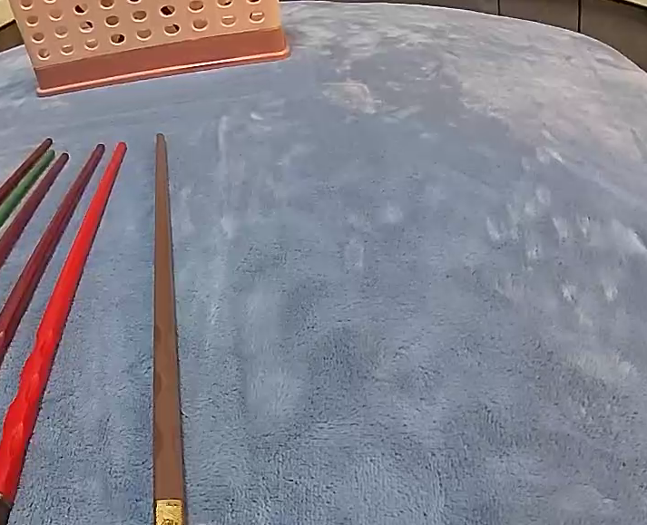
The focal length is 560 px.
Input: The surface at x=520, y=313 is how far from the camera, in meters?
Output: It's roughly 0.172m from the lens.
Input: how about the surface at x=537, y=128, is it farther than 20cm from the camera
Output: Yes.
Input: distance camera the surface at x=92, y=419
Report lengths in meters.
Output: The surface at x=92, y=419 sits about 0.138m away.
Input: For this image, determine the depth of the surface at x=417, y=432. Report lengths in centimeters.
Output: Depth: 13.7cm.
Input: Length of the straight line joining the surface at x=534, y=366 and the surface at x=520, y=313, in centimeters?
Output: About 2.2cm, straight-line.
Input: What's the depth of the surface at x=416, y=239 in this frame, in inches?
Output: Somewhere near 7.9in.
